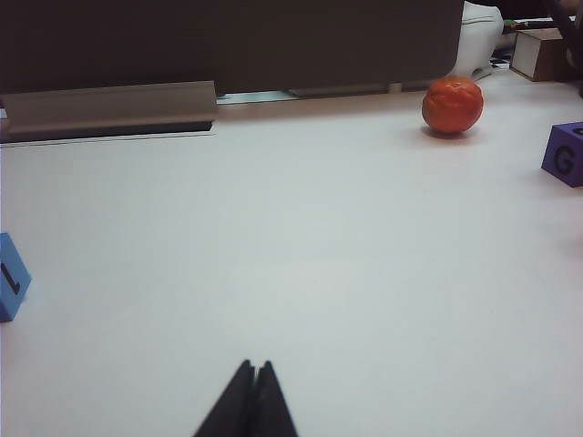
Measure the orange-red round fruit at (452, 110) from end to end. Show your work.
Real size: about 7.5 cm
Edges: (452, 76), (452, 133)
Size in pixels = 133 - 76 = 57 px
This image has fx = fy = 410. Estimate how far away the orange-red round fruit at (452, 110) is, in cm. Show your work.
Distance = focal length * real size / size in pixels = 410 * 7.5 / 57 = 53.9 cm
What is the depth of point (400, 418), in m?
0.237
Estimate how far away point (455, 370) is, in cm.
26.1
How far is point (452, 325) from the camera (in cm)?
29.2
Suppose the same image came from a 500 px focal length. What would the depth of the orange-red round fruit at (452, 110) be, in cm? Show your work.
Distance = focal length * real size / size in pixels = 500 * 7.5 / 57 = 65.8 cm
